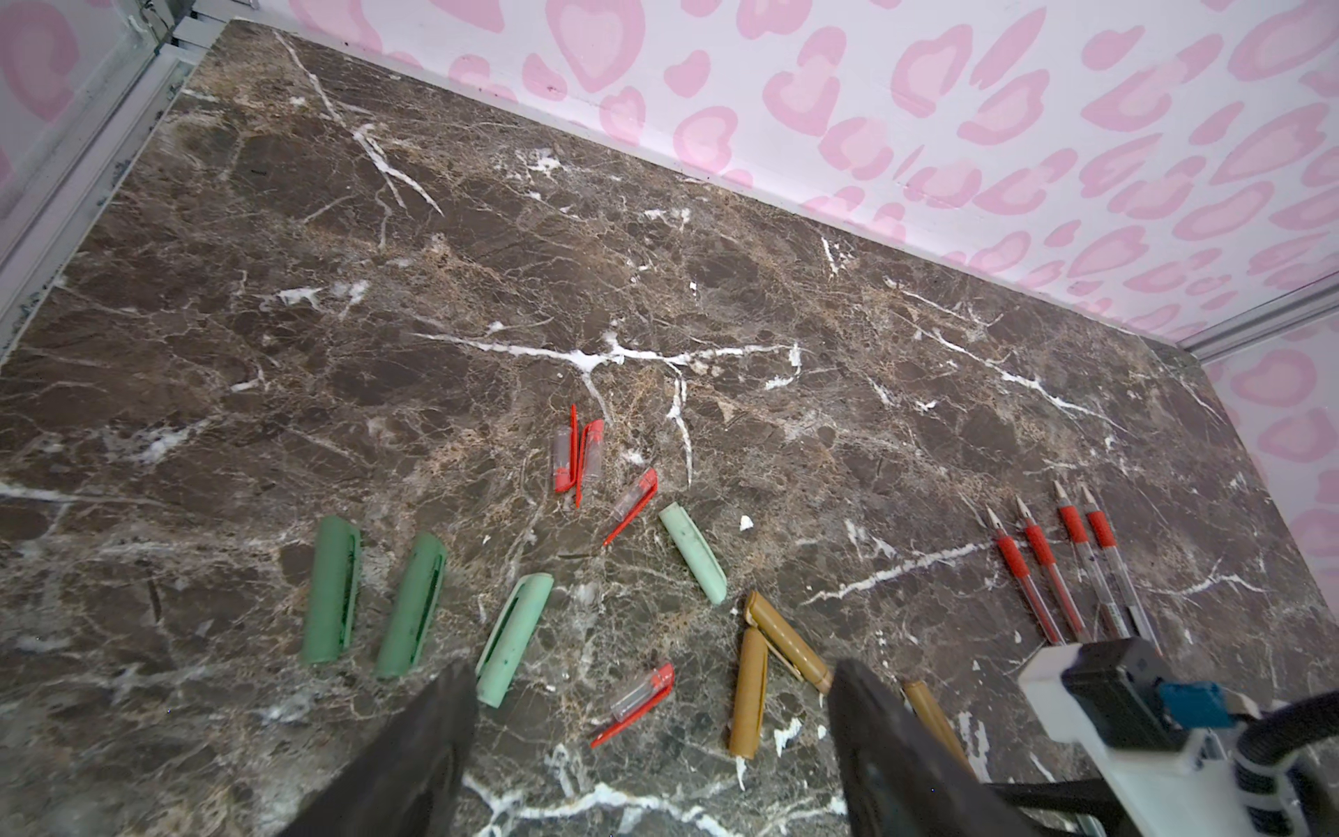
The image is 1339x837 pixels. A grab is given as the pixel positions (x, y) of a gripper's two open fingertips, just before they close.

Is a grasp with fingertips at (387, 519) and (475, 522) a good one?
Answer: No

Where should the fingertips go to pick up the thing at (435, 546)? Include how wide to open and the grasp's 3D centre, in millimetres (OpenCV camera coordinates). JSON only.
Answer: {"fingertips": [[375, 697], [451, 526]], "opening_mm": 74, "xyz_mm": [-113, 83, 222]}

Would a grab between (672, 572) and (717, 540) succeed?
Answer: Yes

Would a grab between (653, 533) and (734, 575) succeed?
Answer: No

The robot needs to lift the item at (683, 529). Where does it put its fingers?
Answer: [[655, 584], [728, 524]]

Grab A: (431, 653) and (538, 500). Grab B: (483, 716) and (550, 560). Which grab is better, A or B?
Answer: B

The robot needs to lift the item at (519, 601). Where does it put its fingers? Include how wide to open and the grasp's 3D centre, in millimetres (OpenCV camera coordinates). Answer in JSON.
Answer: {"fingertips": [[461, 723], [563, 552]], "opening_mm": 83, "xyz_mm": [-68, 98, 232]}

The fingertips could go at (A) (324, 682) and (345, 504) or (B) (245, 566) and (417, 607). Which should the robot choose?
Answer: A

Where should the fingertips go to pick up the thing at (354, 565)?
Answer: [[321, 693], [343, 496]]

